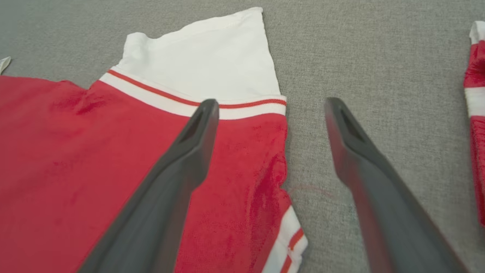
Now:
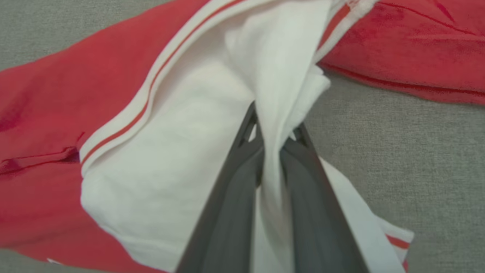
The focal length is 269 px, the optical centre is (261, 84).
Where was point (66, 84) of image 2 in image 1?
hidden
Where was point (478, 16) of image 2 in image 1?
out of view
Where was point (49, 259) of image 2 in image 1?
out of view
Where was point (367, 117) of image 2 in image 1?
out of view
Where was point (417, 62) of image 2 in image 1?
out of view
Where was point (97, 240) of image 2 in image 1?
out of view
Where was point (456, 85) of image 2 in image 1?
out of view
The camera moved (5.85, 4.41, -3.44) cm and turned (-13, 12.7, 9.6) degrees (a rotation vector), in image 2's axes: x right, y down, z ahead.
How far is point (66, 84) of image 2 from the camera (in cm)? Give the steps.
Same point in image 1: hidden, so can't triangulate
Depth ≈ 19.5 cm
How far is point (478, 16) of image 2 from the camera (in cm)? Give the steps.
Same point in image 1: out of view, so can't triangulate
Depth ≈ 15.2 cm
